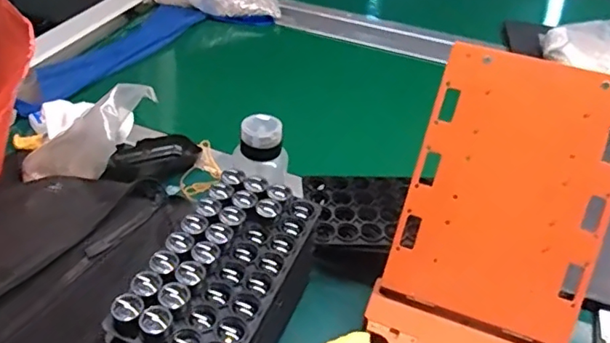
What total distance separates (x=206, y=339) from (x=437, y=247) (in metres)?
0.229

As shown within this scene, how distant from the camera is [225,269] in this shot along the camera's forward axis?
0.429 m

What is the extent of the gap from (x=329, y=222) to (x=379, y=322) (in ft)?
0.353

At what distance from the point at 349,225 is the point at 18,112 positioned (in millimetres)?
470

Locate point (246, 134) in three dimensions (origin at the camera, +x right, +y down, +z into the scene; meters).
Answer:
(-0.062, -0.039, 0.568)

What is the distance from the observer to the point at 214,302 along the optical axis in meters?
0.405

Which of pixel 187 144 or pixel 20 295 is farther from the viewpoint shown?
pixel 187 144

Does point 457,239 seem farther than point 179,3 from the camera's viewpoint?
No

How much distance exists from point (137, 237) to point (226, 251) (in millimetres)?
137

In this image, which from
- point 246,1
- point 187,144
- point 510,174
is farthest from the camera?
point 246,1

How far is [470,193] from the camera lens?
19.45 inches

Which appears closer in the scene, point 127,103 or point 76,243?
point 76,243

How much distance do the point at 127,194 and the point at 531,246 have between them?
0.396 m

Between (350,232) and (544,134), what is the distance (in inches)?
7.68

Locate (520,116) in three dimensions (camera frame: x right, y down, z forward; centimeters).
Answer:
(18.6, -4.8, 48.8)

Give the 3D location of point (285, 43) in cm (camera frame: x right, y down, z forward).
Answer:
(-3.9, -24.6, 104.5)

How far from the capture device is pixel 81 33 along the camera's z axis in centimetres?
94.3

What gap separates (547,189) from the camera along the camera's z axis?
1.578 ft

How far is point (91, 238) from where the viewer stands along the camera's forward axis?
0.524 m

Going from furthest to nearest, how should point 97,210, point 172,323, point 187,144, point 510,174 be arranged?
point 187,144, point 97,210, point 510,174, point 172,323

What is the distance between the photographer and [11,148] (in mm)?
634

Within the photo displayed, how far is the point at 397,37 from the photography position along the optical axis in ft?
3.394

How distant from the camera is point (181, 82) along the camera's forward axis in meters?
1.070
